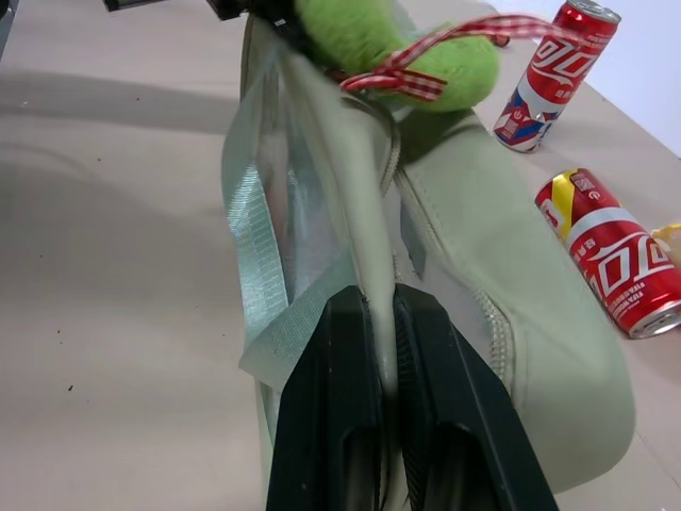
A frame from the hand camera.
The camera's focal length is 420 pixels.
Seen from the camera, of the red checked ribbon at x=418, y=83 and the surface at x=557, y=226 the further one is the surface at x=557, y=226.
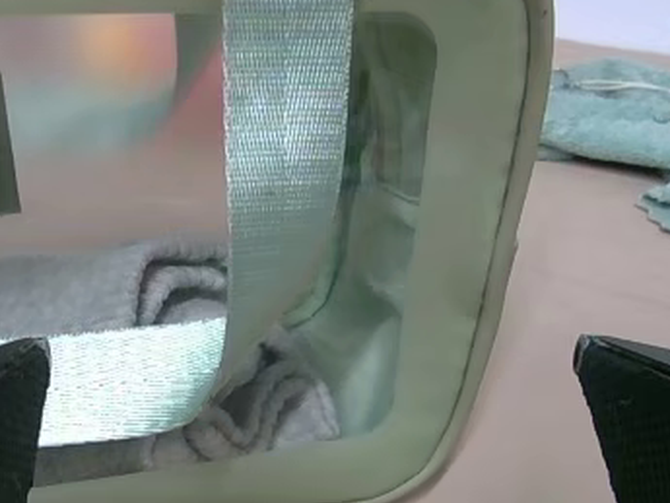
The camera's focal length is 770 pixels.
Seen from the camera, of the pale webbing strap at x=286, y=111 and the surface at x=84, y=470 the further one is the surface at x=84, y=470.
